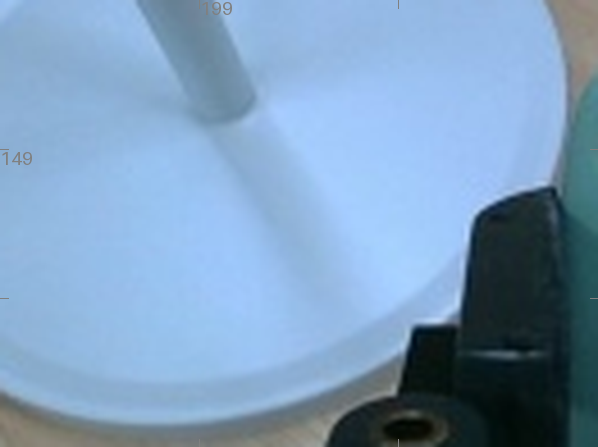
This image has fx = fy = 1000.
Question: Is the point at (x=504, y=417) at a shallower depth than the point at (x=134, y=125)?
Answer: Yes.

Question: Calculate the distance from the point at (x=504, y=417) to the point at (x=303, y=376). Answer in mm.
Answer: 193

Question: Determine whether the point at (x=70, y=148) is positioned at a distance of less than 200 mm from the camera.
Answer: No.

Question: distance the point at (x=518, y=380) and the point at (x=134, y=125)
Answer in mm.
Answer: 259

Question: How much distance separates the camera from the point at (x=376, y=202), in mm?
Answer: 287

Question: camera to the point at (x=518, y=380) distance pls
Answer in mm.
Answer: 74

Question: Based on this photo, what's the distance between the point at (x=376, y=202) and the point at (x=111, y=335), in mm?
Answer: 79

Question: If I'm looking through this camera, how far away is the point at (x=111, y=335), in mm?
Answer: 286

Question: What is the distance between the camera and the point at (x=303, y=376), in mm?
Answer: 266

